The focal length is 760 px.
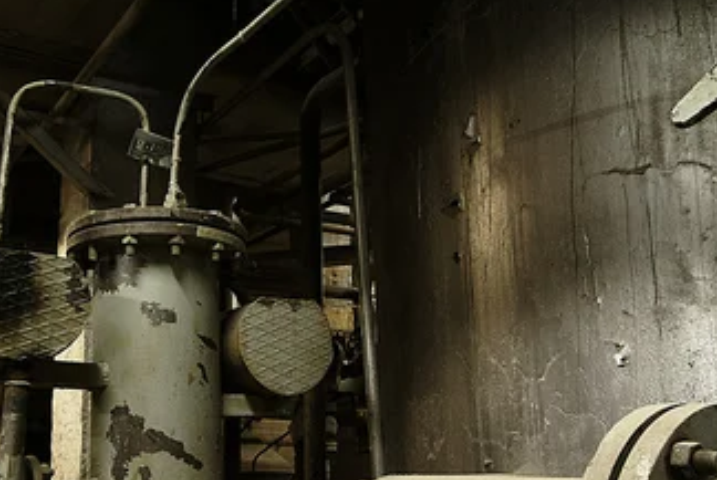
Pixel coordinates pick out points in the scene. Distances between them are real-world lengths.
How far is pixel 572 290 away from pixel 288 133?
8.45 feet

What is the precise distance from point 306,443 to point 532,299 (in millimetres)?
1677

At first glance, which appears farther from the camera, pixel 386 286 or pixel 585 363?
pixel 386 286

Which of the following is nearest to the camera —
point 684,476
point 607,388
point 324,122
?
point 684,476

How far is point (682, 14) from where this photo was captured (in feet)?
6.51

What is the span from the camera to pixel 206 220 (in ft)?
6.65

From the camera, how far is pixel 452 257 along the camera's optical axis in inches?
92.8

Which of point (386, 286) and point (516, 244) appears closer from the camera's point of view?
point (516, 244)

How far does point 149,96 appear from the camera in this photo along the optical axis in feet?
10.8

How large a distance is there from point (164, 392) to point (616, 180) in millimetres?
1257

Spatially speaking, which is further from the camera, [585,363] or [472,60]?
[472,60]

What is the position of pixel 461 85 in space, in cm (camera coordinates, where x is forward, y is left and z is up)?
(243, -30, 47)

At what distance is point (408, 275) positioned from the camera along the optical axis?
253 centimetres

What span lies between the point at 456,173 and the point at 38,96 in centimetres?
161

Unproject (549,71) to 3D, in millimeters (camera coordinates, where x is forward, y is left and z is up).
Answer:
(2193, -508, 448)

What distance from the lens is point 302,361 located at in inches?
80.7

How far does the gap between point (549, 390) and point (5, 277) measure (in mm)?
1390

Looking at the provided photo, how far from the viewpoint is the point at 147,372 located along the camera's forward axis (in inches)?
74.0

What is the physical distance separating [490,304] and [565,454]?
466mm

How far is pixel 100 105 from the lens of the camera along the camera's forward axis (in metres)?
3.06

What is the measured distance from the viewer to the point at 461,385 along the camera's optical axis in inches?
88.5

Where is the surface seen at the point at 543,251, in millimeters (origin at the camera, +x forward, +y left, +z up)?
(2105, -485, -36)

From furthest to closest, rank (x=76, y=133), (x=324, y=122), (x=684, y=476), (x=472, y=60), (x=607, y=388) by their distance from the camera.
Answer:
(x=324, y=122) > (x=76, y=133) > (x=472, y=60) > (x=607, y=388) > (x=684, y=476)
